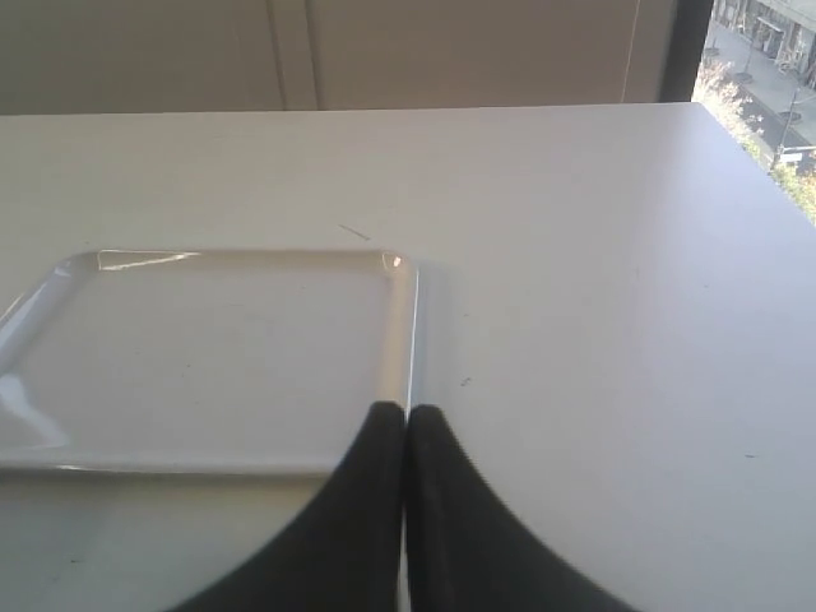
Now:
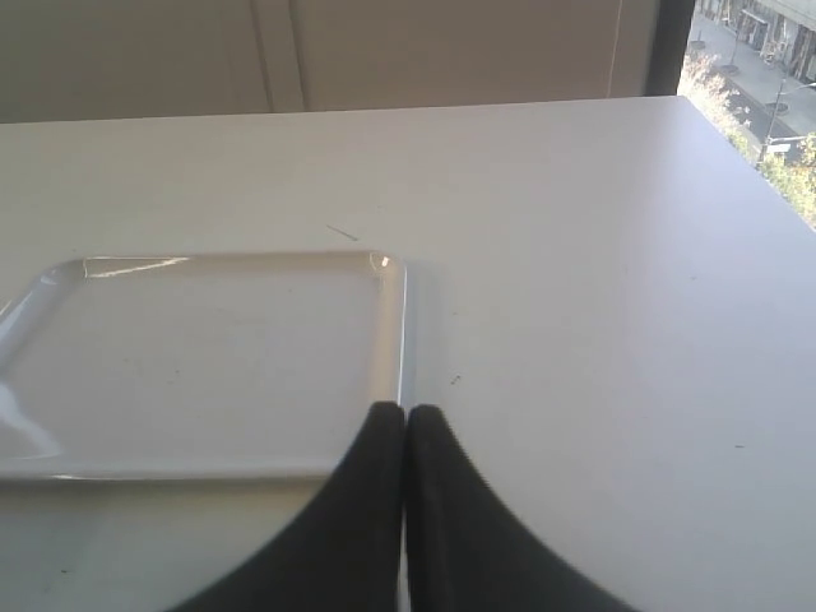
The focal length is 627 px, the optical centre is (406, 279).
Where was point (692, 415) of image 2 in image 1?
[703, 423]
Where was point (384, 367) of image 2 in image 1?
[394, 367]
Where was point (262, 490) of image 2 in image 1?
[270, 486]
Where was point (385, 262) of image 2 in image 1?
[397, 262]
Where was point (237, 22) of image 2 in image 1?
[253, 19]
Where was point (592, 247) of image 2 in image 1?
[604, 253]
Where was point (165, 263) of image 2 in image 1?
[176, 257]
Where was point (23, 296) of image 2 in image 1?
[37, 287]
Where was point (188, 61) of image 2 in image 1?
[203, 58]
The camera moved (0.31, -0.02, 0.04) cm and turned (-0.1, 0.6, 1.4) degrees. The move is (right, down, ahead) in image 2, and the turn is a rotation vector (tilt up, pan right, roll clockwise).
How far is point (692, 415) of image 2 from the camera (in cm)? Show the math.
Match in image 1: (703, 423)
Lens distortion: small
Corrected for the turn = (703, 423) rotated by (0.1, -0.6, -1.4) degrees = (698, 414)
Shift in x = 698 − 692 = 6 px, too small to triangulate
Depth ≈ 33.6 cm
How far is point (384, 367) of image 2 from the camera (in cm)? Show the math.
Match in image 1: (394, 367)
Lens distortion: small
Corrected for the turn = (394, 367) rotated by (0.1, -0.6, -1.4) degrees = (390, 366)
Shift in x = 390 − 384 = 6 px, too small to triangulate
Depth ≈ 37.4 cm
